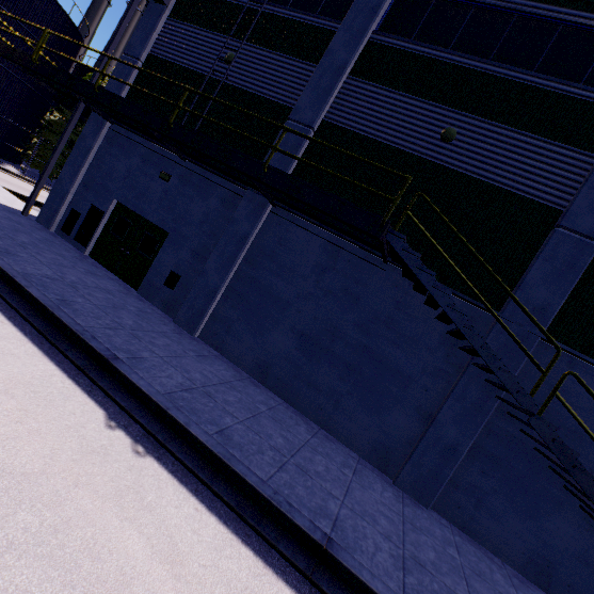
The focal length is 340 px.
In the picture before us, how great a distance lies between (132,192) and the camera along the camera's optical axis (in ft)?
41.3

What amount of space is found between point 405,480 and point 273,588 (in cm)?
542

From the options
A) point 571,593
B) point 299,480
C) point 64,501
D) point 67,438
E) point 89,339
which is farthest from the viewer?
point 571,593

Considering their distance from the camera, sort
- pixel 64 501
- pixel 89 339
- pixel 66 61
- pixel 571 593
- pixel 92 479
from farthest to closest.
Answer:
pixel 66 61 → pixel 571 593 → pixel 89 339 → pixel 92 479 → pixel 64 501

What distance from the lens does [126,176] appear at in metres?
12.8

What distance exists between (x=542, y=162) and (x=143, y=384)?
34.8ft

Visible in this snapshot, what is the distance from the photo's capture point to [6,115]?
2587 cm

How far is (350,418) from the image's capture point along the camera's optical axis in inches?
364

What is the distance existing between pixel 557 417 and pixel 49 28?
124ft

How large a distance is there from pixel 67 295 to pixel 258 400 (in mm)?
5398

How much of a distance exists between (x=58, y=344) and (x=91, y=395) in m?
1.50

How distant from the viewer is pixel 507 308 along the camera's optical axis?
838 centimetres

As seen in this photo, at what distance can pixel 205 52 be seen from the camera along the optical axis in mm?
12530

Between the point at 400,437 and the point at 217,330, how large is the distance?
20.2 feet

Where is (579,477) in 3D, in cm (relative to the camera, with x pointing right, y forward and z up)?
(457, 556, -294)

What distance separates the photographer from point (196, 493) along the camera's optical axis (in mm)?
4810

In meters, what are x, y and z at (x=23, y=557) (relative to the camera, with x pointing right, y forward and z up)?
(-2.44, 2.89, -2.33)

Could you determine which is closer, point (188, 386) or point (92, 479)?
point (92, 479)

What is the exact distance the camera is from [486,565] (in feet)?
23.5

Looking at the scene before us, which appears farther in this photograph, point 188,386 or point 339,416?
point 339,416

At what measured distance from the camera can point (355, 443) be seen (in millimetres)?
9099

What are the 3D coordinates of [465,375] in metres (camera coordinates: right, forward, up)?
(4.11, 8.41, -1.96)

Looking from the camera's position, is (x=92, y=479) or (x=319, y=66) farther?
(x=319, y=66)
